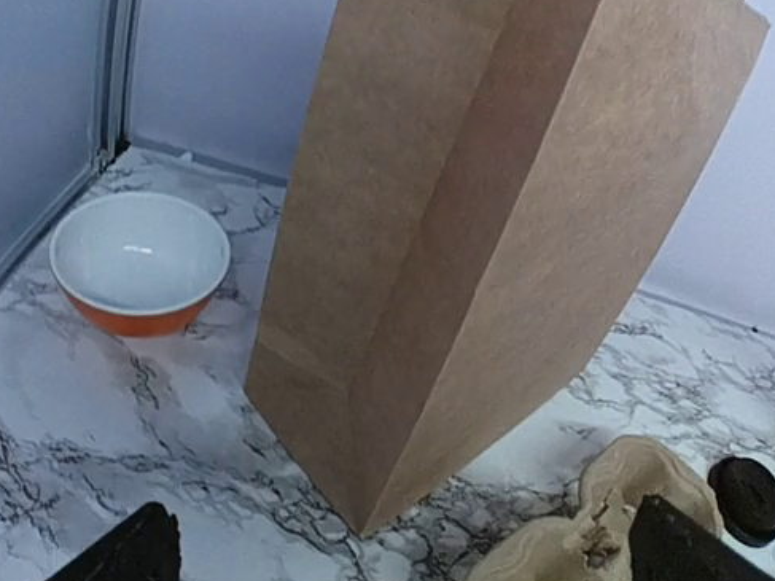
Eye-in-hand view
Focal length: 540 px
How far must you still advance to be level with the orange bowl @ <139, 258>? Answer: 0.252 meters.
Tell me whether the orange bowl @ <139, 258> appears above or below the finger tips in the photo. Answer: Above.
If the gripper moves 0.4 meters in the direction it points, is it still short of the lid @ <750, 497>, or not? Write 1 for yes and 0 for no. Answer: 0
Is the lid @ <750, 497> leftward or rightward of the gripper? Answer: Right.
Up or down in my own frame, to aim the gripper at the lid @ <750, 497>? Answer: Down.
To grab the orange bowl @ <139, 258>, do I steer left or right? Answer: Left.
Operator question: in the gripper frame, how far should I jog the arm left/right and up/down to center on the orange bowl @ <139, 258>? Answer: Left 0.183 meters, down 0.058 meters.
